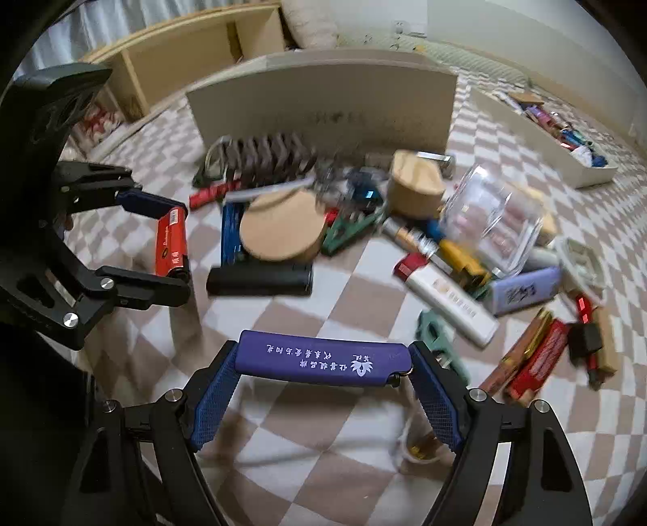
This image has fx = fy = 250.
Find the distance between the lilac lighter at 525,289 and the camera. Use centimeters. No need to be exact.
13

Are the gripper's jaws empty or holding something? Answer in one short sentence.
They are holding a dark purple object with white writing on it.

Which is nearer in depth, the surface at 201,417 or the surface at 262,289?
surface at 201,417

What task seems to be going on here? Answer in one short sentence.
A gripper is picking up small items from a cluttered pile and moving them.

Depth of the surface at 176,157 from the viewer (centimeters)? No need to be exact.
31

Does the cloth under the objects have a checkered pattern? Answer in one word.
Yes

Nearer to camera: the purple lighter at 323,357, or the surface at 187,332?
purple lighter at 323,357

